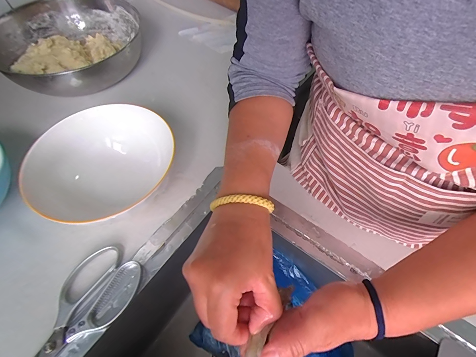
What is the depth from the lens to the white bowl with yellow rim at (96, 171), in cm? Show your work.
Opposite edges: (21, 163), (172, 162)
Physical size parallel to the image plane ≈ 23.6 cm
Size in pixels = √((172 − 21)² + (163 − 162)²) = 151 px
Focal length ≈ 250 px
Depth = focal length × physical size ÷ size in pixels = 250 × 23.6 ÷ 151 = 39.1 cm
